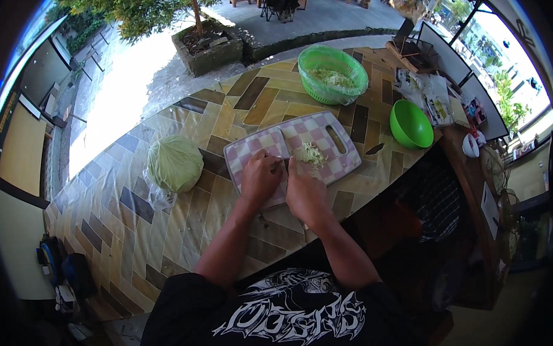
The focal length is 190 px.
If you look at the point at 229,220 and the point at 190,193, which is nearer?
the point at 229,220

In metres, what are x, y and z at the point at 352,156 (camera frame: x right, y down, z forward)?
(0.221, -0.048, 0.517)

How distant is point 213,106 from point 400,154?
659mm

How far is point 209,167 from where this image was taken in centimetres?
49.8

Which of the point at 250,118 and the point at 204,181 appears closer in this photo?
the point at 204,181

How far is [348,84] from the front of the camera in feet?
1.731

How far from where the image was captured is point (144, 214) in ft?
1.438

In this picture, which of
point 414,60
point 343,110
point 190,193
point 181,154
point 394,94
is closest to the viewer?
point 181,154

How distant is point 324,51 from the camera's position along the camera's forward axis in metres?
0.525

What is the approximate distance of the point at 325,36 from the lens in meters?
2.285

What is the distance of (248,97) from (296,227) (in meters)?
0.428

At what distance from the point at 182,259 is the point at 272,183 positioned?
310 mm

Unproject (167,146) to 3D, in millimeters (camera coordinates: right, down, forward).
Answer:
(-266, -64, 401)

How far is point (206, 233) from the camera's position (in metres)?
0.436

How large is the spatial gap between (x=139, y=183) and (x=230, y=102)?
15.40 inches

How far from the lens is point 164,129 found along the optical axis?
0.530 metres

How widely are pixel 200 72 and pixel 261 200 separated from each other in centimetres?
211.6

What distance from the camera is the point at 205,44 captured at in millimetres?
1759

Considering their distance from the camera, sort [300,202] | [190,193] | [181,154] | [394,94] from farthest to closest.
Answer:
[394,94]
[190,193]
[181,154]
[300,202]

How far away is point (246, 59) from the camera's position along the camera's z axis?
2183 millimetres

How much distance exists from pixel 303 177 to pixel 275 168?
0.102m

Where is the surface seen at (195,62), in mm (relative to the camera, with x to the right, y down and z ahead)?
(-923, -1249, 1726)

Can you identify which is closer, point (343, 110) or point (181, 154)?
point (181, 154)
